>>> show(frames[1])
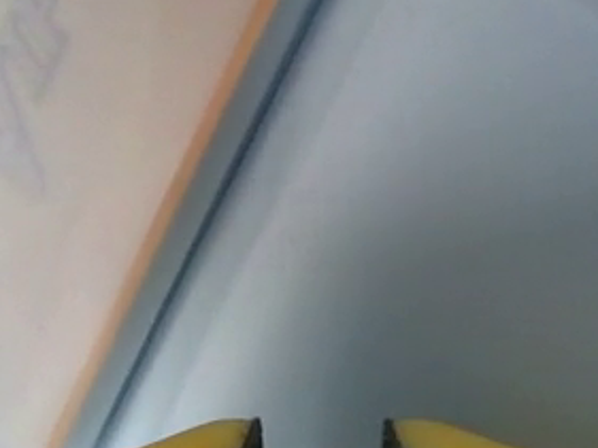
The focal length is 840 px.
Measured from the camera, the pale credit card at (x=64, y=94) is 4.5 inches away.
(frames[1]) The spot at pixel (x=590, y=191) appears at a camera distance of 3.9 inches.
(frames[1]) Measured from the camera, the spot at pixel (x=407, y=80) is 4.0 inches away.
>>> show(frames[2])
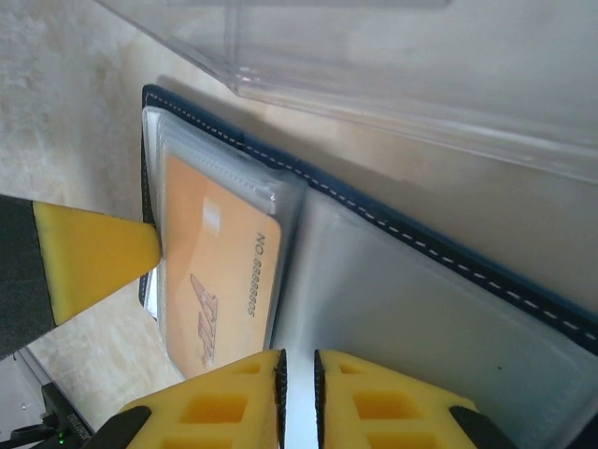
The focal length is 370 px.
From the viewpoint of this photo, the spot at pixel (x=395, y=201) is 3.2 inches away.
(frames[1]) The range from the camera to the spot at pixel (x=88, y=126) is 4.5 inches.
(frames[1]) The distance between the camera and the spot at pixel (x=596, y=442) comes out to 4.1 inches.
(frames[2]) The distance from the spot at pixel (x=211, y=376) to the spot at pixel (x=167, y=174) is 2.8 inches.
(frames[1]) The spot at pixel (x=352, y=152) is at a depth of 4.1 inches.
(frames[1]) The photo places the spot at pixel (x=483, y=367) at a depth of 4.2 inches.
